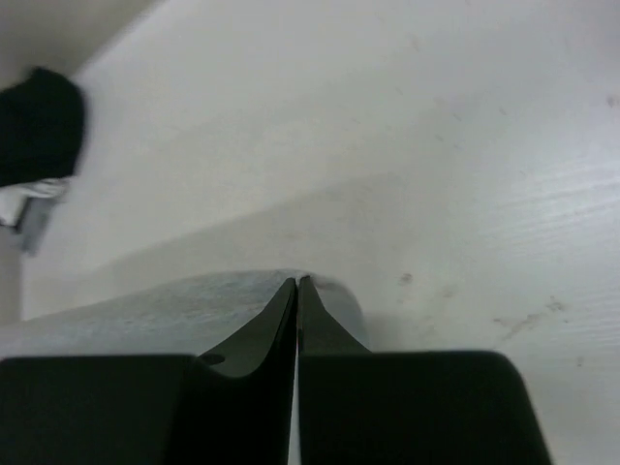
<question>Tell which is farther away: the surface at column 118, row 232 or the surface at column 448, row 63.</question>
<answer>surface at column 118, row 232</answer>
<question>Tell me: the surface at column 386, row 124 or the surface at column 163, row 53, which is nearer the camera?</question>
<answer>surface at column 386, row 124</answer>
<question>How far is the surface at column 53, row 351 from me, looking through this camera, in millimeters? Digits only.</question>
<answer>521</answer>
<question>Looking at this photo, would you say the surface at column 120, row 187 is nearer to the camera than the surface at column 343, row 104? (Y/N)</question>
<answer>N</answer>
